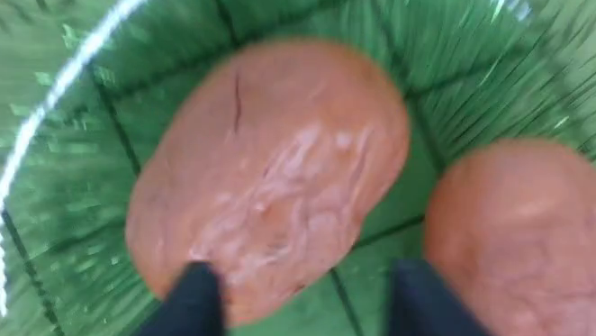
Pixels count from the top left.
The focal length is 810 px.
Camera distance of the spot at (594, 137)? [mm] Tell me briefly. About 270 millimetres.
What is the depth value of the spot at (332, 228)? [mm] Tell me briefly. Somewhere near 225 millimetres.
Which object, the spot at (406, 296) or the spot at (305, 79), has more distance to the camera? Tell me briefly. Looks like the spot at (305, 79).
